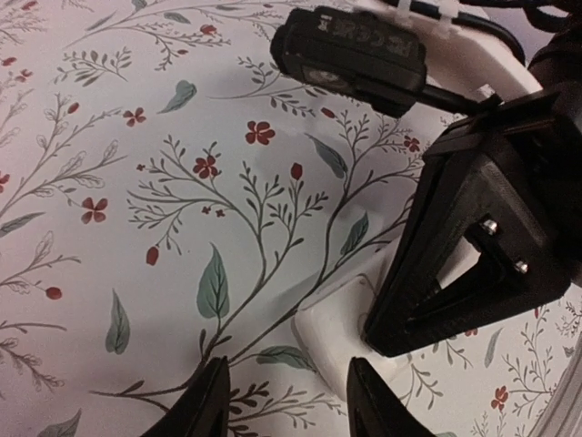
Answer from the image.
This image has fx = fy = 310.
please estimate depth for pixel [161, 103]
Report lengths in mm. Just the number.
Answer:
152
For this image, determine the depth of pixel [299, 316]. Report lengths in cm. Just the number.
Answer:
12.4
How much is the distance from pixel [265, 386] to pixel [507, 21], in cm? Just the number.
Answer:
66.9
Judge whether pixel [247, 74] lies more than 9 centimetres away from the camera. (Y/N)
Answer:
Y
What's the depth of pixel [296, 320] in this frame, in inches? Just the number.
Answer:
4.9
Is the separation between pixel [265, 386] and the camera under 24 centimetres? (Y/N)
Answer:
Y
